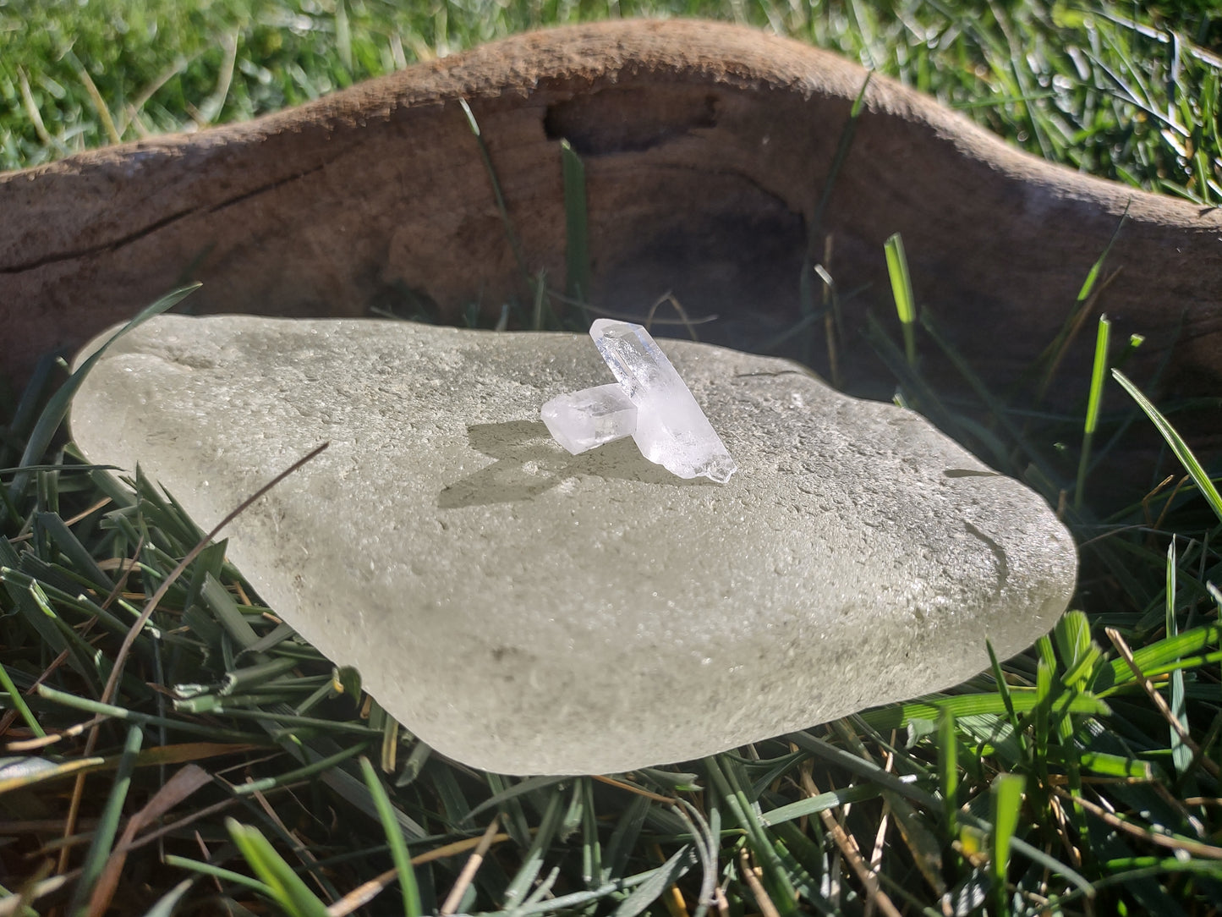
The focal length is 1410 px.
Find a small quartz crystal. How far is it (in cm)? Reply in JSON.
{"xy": [661, 405], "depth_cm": 21.0}
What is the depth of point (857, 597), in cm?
19.5
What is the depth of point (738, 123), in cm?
27.6
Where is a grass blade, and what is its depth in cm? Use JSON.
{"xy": [1175, 678], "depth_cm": 20.3}
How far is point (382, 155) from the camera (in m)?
0.269
